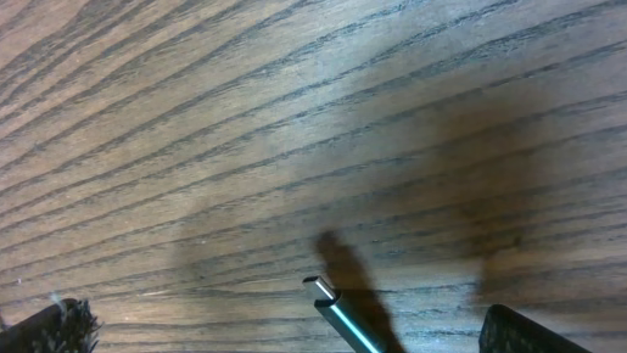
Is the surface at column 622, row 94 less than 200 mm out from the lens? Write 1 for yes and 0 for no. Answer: 1
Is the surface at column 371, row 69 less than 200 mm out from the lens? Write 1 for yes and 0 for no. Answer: 1
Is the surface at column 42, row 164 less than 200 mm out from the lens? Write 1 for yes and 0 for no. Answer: 1
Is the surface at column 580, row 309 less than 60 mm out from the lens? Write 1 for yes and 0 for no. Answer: 0
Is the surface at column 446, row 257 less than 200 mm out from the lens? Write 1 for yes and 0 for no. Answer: 1
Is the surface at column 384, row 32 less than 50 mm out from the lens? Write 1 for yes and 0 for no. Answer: 0
